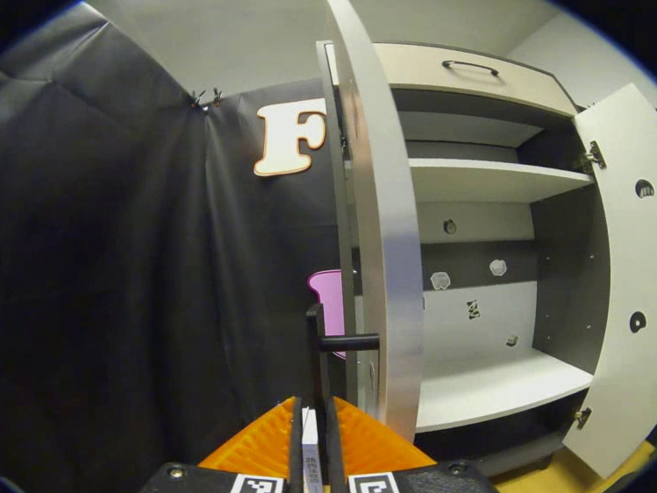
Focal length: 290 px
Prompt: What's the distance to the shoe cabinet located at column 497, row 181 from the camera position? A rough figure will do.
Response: About 42 centimetres

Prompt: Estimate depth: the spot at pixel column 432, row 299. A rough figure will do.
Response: About 59 centimetres

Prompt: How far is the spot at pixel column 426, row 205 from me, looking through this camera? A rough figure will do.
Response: About 59 centimetres

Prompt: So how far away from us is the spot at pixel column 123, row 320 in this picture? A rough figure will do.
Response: About 41 centimetres

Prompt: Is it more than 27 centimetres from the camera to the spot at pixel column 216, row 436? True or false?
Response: True

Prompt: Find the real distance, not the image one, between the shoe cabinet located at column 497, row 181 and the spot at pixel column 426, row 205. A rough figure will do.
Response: About 20 centimetres

